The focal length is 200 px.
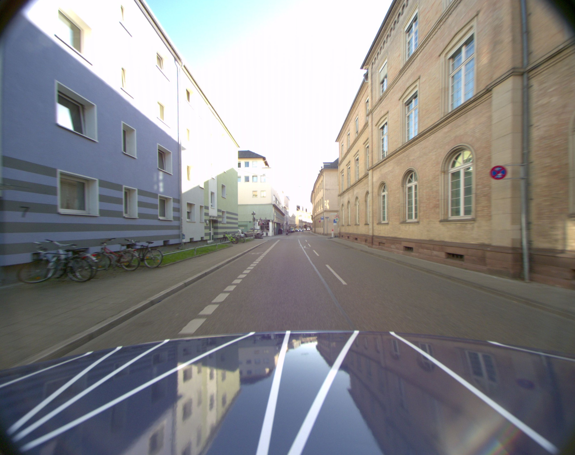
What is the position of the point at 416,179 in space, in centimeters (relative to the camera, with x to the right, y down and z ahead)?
(650, -252, 1026)

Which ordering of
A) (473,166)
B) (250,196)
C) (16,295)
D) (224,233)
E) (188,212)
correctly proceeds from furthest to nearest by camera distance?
1. (250,196)
2. (224,233)
3. (188,212)
4. (473,166)
5. (16,295)

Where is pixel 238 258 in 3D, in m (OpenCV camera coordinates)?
(-2.91, 1.67, 11.71)

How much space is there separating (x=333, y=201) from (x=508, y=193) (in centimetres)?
3433

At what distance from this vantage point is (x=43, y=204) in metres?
5.94

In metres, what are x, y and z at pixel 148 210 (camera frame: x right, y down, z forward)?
(-7.06, -0.98, 10.15)

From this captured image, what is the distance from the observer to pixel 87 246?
7.18m

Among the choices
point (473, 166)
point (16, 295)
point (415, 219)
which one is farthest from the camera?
point (415, 219)

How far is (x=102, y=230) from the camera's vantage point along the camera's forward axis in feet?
25.4

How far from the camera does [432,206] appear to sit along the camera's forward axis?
894cm

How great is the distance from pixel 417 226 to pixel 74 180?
46.2ft

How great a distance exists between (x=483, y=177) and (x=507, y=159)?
2.75 ft

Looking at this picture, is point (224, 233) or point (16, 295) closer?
point (16, 295)

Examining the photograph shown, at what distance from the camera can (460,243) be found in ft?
24.9

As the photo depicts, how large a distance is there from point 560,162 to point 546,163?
28 cm

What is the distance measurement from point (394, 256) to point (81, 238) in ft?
45.7

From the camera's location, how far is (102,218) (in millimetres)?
7737

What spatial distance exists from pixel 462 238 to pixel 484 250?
883 millimetres

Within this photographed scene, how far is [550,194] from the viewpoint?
17.1ft

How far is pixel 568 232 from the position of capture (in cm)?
491

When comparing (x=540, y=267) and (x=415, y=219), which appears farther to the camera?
(x=415, y=219)

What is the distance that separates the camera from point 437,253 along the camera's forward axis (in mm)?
8559

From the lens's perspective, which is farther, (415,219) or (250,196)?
(250,196)
